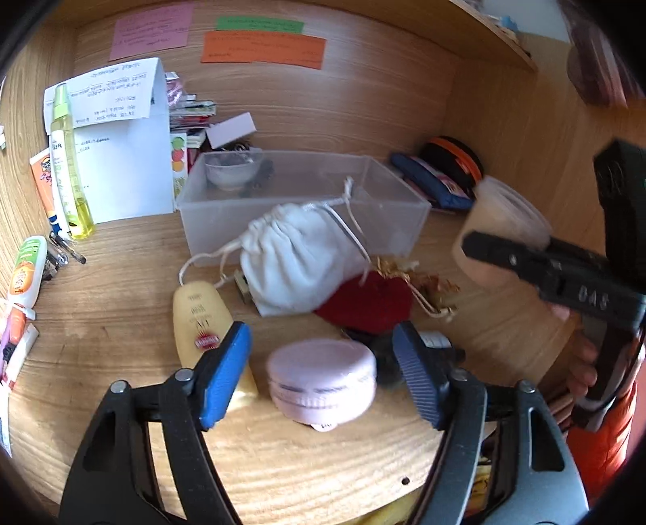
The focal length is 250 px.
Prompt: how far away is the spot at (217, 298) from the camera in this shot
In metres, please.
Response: Roughly 0.182m

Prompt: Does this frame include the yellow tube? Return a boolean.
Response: True

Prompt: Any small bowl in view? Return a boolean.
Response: True

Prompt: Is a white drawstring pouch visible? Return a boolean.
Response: True

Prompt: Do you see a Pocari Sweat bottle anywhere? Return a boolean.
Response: False

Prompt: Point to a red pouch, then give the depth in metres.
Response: (365, 303), 0.209m

